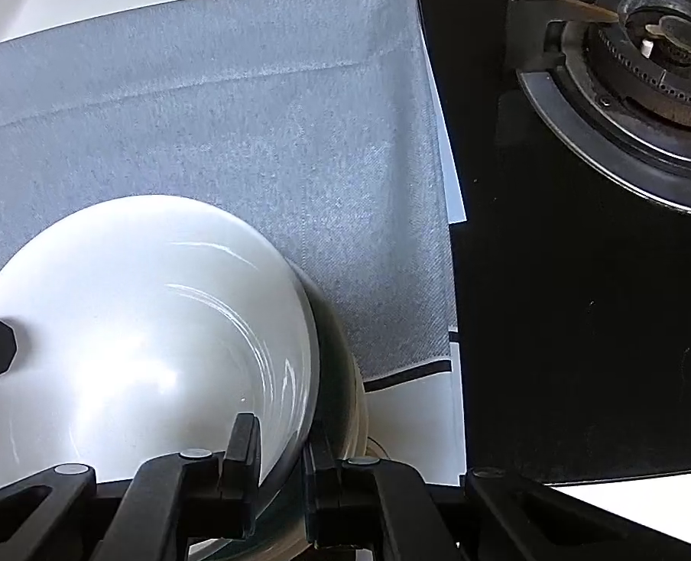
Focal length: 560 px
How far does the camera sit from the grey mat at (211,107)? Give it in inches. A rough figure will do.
13 inches

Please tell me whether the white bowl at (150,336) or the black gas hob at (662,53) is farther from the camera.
the black gas hob

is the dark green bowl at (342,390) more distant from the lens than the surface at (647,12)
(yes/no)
no

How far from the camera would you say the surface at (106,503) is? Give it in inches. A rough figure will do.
3 inches

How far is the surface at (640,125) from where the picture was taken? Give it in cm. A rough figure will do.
29 centimetres

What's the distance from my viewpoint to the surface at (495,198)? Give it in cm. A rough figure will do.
28 centimetres

